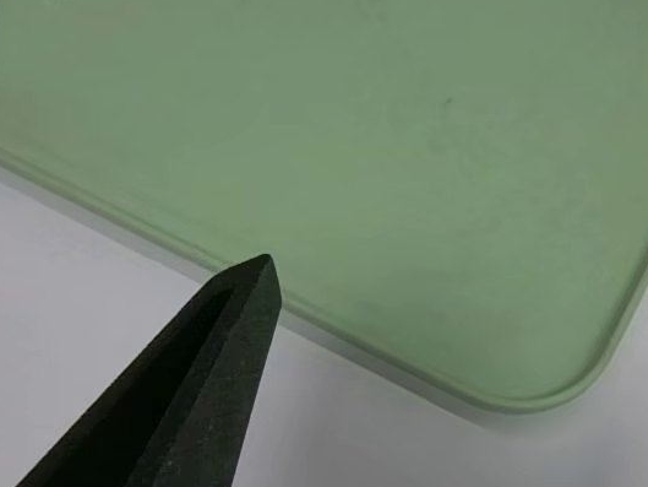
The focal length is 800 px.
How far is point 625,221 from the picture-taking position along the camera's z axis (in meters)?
0.292

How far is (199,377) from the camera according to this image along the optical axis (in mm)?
96

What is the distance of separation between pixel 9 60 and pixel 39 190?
0.234 ft

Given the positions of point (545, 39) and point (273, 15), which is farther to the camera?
point (273, 15)

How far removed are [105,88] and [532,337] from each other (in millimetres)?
209

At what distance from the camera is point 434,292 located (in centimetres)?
29.0

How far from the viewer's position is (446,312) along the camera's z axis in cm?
28.5

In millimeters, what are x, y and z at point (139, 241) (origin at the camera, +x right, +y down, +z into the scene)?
(-67, 0, 325)

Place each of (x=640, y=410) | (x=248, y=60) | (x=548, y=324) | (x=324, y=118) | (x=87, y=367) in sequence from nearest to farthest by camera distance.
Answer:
1. (x=640, y=410)
2. (x=548, y=324)
3. (x=87, y=367)
4. (x=324, y=118)
5. (x=248, y=60)

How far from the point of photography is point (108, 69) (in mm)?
372

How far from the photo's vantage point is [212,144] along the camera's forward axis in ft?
1.123

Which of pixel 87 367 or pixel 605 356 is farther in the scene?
pixel 87 367

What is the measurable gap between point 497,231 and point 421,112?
6.6 cm

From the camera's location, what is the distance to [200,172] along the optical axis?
13.22 inches

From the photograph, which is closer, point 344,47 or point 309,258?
point 309,258

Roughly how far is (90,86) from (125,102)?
1.8 centimetres

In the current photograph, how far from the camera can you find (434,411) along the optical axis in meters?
0.267

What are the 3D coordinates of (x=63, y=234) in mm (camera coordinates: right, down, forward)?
(-95, -2, 332)

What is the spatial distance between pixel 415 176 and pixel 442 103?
0.039 meters

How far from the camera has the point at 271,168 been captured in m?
0.331

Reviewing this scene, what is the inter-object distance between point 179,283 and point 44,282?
4.9 cm

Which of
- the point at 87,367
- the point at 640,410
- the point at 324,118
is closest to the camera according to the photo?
the point at 640,410

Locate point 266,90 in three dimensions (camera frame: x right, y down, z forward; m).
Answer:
(-0.022, -0.063, 0.354)
